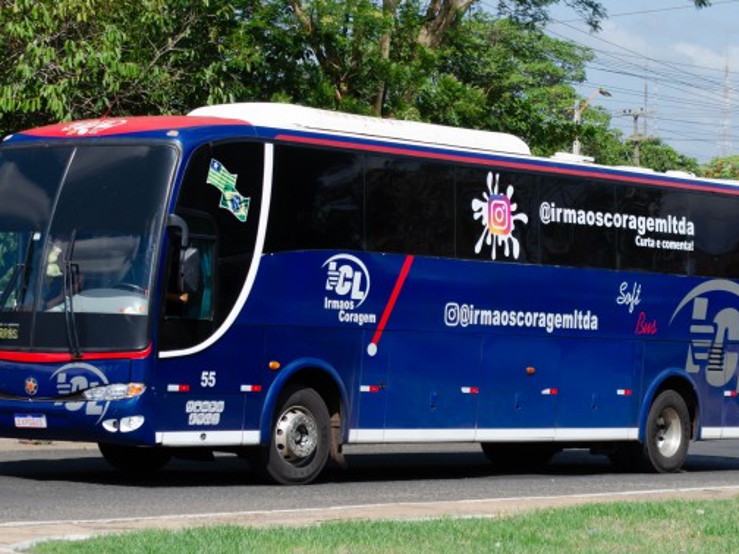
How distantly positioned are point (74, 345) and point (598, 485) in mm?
6509

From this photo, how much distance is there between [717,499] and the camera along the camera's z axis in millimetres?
17557

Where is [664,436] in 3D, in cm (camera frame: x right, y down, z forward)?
(378, 204, 2345)

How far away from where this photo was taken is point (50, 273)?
1758cm

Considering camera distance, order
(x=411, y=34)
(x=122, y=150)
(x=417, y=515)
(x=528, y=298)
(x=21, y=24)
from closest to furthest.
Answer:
(x=417, y=515) < (x=122, y=150) < (x=528, y=298) < (x=21, y=24) < (x=411, y=34)

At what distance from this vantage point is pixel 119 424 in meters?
17.1

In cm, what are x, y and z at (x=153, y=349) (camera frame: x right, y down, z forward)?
(-203, 68, 1717)

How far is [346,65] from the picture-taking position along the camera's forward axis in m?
29.5

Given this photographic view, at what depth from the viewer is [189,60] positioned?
26561 millimetres

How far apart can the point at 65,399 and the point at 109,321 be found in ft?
2.78

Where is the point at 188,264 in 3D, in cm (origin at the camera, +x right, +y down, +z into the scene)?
(-172, -12, 1741)

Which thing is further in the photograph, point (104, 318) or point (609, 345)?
point (609, 345)

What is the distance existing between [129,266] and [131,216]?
1.62 feet

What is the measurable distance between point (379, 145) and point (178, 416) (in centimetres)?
404

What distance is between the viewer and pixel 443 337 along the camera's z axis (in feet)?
66.7

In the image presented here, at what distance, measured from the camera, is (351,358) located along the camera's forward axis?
1929 centimetres

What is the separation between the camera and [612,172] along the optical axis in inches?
895

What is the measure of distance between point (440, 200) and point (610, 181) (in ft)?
10.6

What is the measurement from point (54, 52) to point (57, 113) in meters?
1.18

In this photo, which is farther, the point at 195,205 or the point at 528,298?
the point at 528,298

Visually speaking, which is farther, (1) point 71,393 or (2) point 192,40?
(2) point 192,40

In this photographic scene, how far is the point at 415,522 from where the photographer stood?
14180mm

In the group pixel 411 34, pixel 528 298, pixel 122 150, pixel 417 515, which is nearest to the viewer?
pixel 417 515
